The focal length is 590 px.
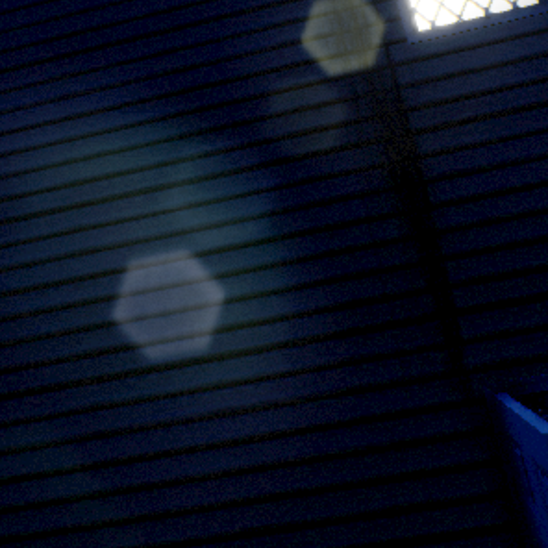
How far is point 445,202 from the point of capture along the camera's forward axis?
3.78 meters

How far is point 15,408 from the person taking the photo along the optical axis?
13.6 feet

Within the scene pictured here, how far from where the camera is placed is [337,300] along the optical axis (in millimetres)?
3863

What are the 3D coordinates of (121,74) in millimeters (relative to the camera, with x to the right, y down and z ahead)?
(-1128, -1467, 4148)

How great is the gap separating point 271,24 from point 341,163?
45.3 inches

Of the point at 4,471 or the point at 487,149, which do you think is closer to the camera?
the point at 487,149

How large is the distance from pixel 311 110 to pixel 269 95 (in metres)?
0.32

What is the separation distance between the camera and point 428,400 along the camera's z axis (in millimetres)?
3764

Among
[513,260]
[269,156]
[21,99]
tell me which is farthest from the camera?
[21,99]

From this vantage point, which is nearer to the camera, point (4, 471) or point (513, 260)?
point (513, 260)

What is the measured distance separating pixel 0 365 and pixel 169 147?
1.84 m

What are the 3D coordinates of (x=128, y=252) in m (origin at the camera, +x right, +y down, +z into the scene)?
(-0.99, -0.17, 4.08)

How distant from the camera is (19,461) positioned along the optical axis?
162 inches

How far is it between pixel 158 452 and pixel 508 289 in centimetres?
238

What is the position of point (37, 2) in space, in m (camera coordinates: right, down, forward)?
(-1.85, -2.11, 4.28)

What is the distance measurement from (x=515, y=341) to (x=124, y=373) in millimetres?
2439

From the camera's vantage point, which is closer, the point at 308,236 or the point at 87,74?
the point at 308,236

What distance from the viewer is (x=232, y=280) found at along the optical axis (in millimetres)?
3966

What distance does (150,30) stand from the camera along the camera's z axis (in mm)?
4131

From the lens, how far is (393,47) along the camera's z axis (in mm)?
3866

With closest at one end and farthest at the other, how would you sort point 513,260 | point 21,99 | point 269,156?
point 513,260 < point 269,156 < point 21,99

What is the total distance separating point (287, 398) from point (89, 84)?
8.51 ft

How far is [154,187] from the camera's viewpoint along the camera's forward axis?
4.07 metres
